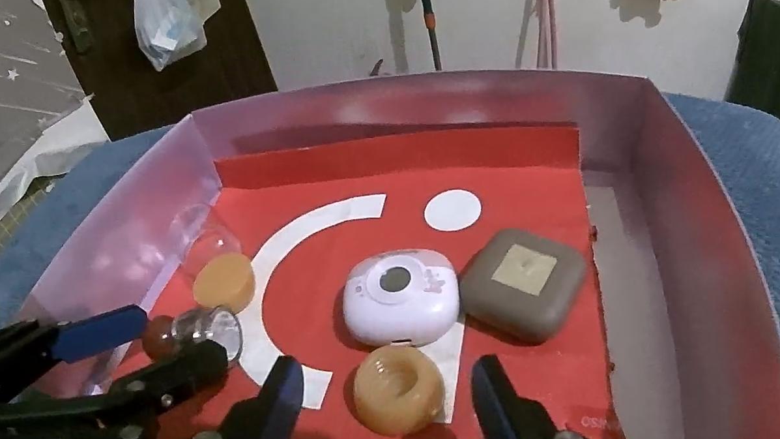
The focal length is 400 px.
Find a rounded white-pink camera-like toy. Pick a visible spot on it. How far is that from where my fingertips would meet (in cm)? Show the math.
Where the fingertips would meet: pixel (389, 373), depth ≈ 12.9 cm
Rounded white-pink camera-like toy: pixel (401, 297), depth ≈ 16.3 cm
Forward = object depth - fingertip depth = 16.3 - 12.9 = 3.4 cm
Right of the fingertips ≈ 0.5 cm
Down from the fingertips ≈ -2.2 cm
Distance = sqrt(forward^2 + right^2 + down^2) = sqrt(3.4^2 + 0.5^2 + (-2.2)^2) = 4.1 cm
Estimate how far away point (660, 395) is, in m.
0.128
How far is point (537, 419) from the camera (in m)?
0.084
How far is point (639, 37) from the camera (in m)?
0.975
